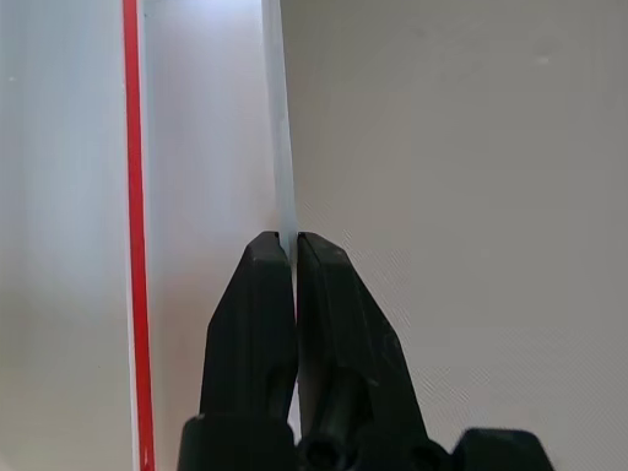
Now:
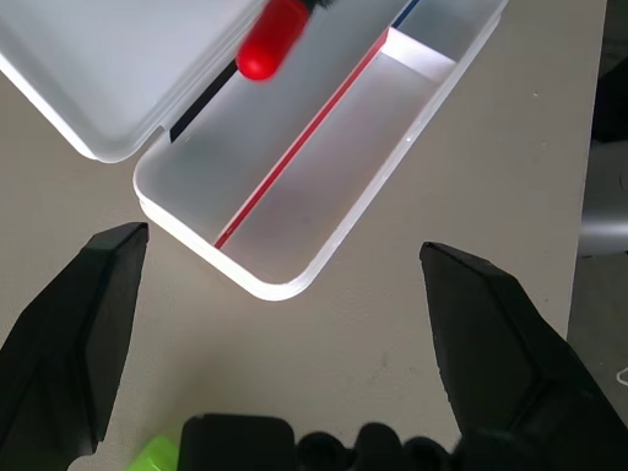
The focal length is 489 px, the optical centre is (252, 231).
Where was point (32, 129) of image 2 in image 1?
out of view
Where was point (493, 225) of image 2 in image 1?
[529, 329]
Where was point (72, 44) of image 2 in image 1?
out of view
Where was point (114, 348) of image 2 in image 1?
on the gripper
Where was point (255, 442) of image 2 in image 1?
on the gripper
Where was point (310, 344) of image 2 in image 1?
out of view
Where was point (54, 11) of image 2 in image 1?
out of view
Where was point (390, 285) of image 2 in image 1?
out of view
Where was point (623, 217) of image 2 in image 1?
out of view
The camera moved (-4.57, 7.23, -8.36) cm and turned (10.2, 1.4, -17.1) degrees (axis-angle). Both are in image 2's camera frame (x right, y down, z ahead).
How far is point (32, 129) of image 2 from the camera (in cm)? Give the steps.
Match in image 1: out of view, so can't triangulate
Depth ~ 22.5 cm
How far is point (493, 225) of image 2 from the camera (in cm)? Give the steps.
Match in image 1: (529, 329)
Lens distortion: small
Corrected for the turn = (529, 329) rotated by (-10.2, -1.4, 17.1) degrees = (476, 503)
Disparity in y = 503 - 225 = 278 px
Pixels from centre = 503 - 231 = 272 px
Depth = (focal length * move down - pixels from centre * move ahead) / disparity = (489 * 7.23 - 272 * (-8.36)) / 278 = (3535.47 - (-2273.92)) / 278 = 5809.39 / 278 = 20.9 cm
